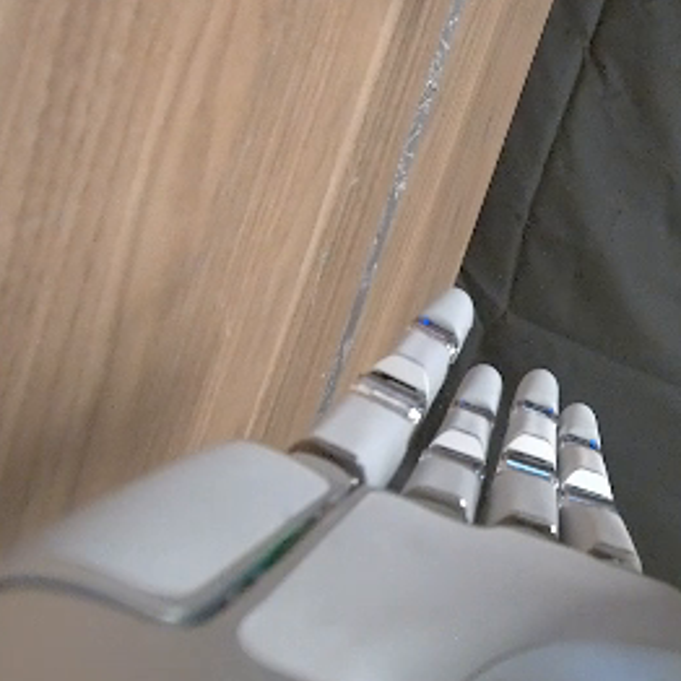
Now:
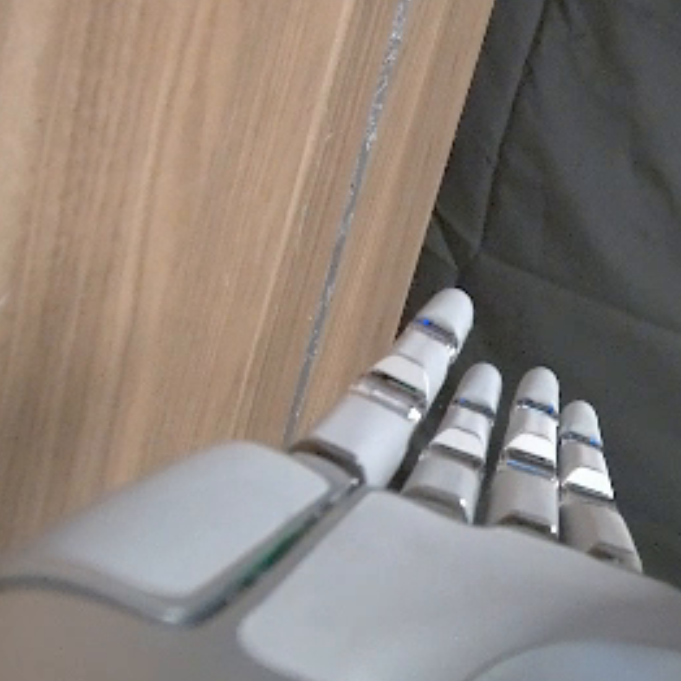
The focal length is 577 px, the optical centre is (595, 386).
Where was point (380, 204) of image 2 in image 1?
[406, 257]
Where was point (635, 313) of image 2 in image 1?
[667, 377]
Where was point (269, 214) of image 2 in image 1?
[282, 259]
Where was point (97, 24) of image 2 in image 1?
[77, 18]
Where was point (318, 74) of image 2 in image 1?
[346, 112]
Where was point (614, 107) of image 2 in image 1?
[649, 168]
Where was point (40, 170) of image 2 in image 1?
out of view
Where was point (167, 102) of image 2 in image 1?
[165, 122]
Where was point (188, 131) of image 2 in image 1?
[189, 157]
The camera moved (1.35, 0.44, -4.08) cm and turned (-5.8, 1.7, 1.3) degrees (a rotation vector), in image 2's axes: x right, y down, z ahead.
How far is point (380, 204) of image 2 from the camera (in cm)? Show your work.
In image 1: (406, 257)
Lens distortion: small, but non-square pixels can throw off triangulation
Estimated depth ≈ 46.6 cm
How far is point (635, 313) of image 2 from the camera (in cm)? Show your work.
In image 1: (667, 377)
Lens distortion: small
With the camera's turn undone = (667, 377) rotated by (5.8, -1.7, -1.3) degrees = (649, 317)
Disparity in x = 649 − 635 = 14 px
Pixels from centre = 649 − 595 = 54 px
Depth = (focal length × move right − pixels from centre × move ahead) / disparity = (577 × 1.35 − 54 × (-4.08)) / 14 = (778.95 − (-220.32)) / 14 = 999.27 / 14 = 71.4 cm
